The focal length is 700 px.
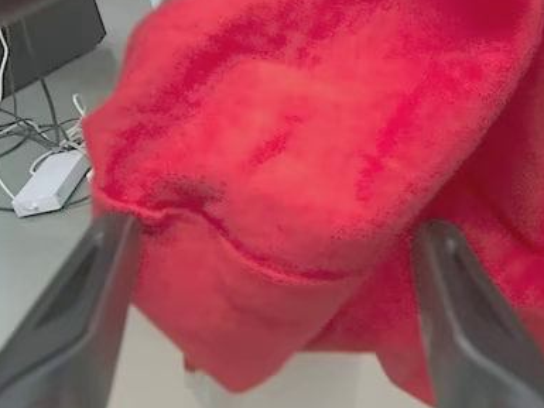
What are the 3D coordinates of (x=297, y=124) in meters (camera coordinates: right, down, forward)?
(0.003, -0.011, 0.099)

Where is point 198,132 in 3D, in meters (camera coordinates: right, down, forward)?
(-0.011, -0.011, 0.104)

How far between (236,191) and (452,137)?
0.102 feet

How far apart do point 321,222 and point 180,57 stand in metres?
0.034

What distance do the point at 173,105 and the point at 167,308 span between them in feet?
0.105

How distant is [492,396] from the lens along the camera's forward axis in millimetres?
76

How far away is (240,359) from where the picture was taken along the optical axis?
0.369ft

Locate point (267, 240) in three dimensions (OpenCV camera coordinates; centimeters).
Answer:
(-0.1, 0.5, 9.8)

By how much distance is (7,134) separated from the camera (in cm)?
165.9

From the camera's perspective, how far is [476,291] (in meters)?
0.088

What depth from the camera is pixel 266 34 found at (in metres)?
0.102

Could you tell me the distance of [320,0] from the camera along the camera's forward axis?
101 mm

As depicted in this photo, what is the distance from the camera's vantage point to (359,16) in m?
0.100

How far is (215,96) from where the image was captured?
0.344 ft

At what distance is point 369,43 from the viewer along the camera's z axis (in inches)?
3.91
